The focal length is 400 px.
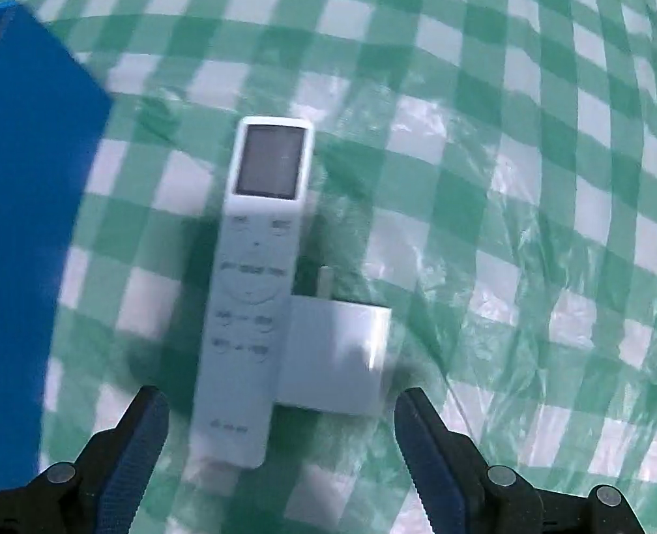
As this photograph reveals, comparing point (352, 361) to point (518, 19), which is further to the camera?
point (518, 19)

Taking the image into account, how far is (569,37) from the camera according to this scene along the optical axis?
0.221m

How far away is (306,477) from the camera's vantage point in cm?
18.5

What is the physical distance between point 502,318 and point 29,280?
246mm

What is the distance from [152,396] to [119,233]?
136mm

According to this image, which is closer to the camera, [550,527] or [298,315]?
[550,527]

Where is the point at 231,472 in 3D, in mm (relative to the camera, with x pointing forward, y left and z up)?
(185, 49, -106)

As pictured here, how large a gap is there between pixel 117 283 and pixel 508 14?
1.003ft

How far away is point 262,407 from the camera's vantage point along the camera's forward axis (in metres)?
0.187

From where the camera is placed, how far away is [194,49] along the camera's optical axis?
0.701ft

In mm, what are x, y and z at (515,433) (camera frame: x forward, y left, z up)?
(186, -103, -86)

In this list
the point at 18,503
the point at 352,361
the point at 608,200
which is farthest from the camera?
the point at 608,200

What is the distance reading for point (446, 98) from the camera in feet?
0.683

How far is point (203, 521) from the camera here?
180 millimetres

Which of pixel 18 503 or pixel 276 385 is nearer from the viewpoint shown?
pixel 18 503

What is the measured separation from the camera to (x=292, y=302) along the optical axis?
19.0cm

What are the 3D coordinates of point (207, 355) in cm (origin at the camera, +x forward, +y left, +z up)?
(19.1, 6.0, -4.4)

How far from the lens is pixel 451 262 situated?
0.196 meters

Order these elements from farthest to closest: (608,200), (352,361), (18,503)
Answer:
(608,200)
(352,361)
(18,503)

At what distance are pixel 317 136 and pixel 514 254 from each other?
121mm

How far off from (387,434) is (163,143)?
198 mm

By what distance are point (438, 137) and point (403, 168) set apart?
0.028 m

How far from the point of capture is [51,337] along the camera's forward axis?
19.2 centimetres
